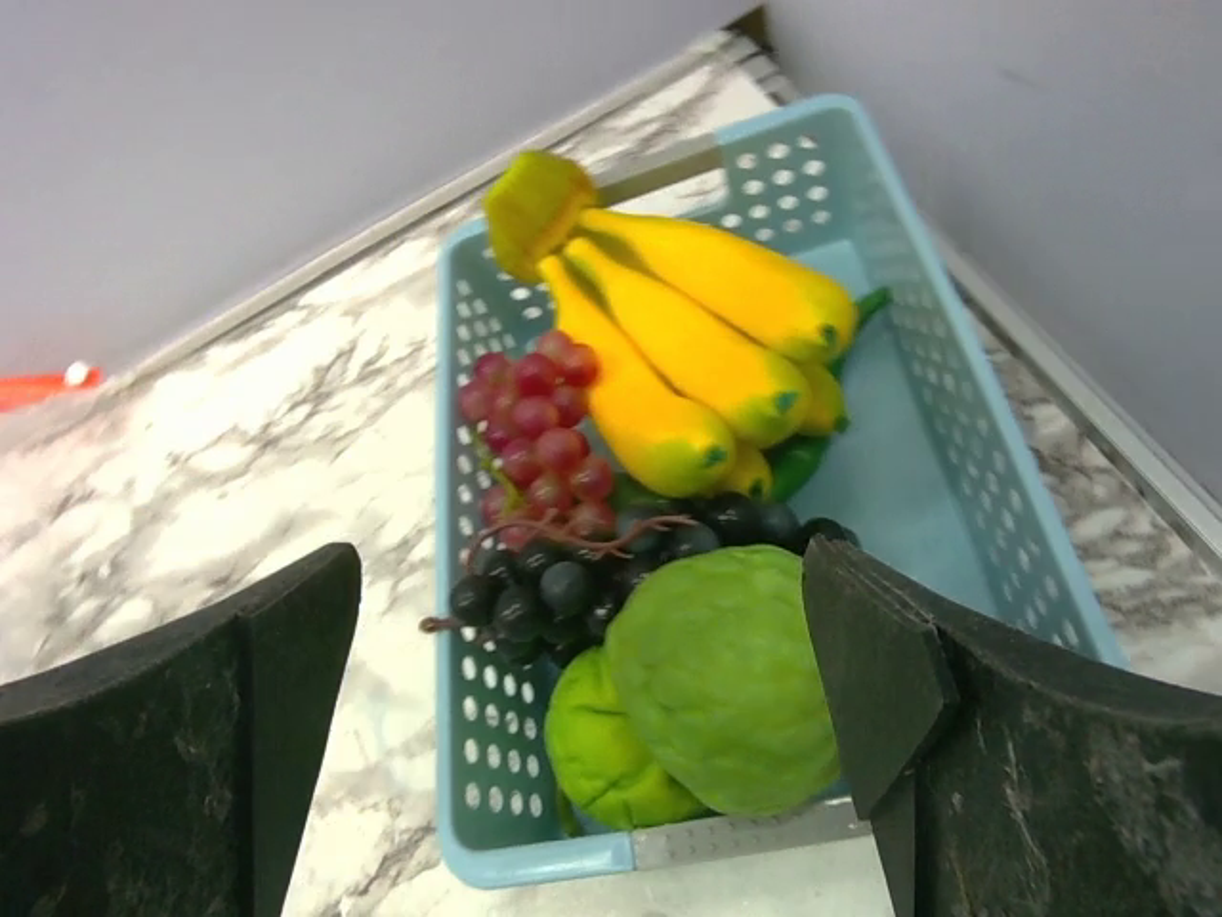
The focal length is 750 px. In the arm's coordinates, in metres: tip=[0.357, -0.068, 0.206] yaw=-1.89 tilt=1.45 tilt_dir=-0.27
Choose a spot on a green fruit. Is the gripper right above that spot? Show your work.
Green fruit: pixel (711, 658)
Where the gripper would land: (663, 648)
Offset right in the picture ≈ 0.012 m
Offset up in the picture ≈ -0.005 m
Picture right, in the arm's axes = (cos(yaw), sin(yaw)) = (cos(-1.89), sin(-1.89)) = (-0.314, -0.949)
Picture up, in the arm's axes = (-sin(yaw), cos(yaw)) = (0.949, -0.314)
Move = offset right × picture right + offset up × picture up = 0.012 × (-0.314, -0.949) + (-0.005) × (0.949, -0.314) = (-0.009, -0.010) m
Goal = tip + move = (0.357, -0.068) + (-0.009, -0.010) = (0.348, -0.078) m
Distance to move = √((-0.009)² + (-0.010)²) = 0.013 m
Lined up (within 0.02 m)? 0.013 < 0.02, so yes
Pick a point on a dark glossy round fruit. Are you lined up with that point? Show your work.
Dark glossy round fruit: pixel (472, 597)
Where the gripper would land: (663, 648)
Offset right in the picture ≈ -0.072 m
Offset up in the picture ≈ 0.032 m
Picture right, in the arm's axes = (cos(yaw), sin(yaw)) = (cos(-1.89), sin(-1.89)) = (-0.314, -0.949)
Picture up, in the arm's axes = (-sin(yaw), cos(yaw)) = (0.949, -0.314)
Move = offset right × picture right + offset up × picture up = -0.072 × (-0.314, -0.949) + 0.032 × (0.949, -0.314) = (0.053, 0.058) m
Goal = tip + move = (0.357, -0.068) + (0.053, 0.058) = (0.410, -0.010) m
Distance to move = √(0.053² + 0.058²) = 0.079 m
Lined up (within 0.02 m)? 0.079 ≥ 0.02, so no
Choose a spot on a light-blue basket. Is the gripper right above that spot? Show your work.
Light-blue basket: pixel (930, 476)
Where the gripper would land: (663, 648)
Offset right in the picture ≈ 0.091 m
Offset up in the picture ≈ 0.100 m
Picture right, in the arm's axes = (cos(yaw), sin(yaw)) = (cos(-1.89), sin(-1.89)) = (-0.314, -0.949)
Picture up, in the arm's axes = (-sin(yaw), cos(yaw)) = (0.949, -0.314)
Move = offset right × picture right + offset up × picture up = 0.091 × (-0.314, -0.949) + 0.100 × (0.949, -0.314) = (0.066, -0.118) m
Goal = tip + move = (0.357, -0.068) + (0.066, -0.118) = (0.423, -0.186) m
Distance to move = √(0.066² + (-0.118)²) = 0.135 m
Lined up (within 0.02 m)? 0.135 ≥ 0.02, so no
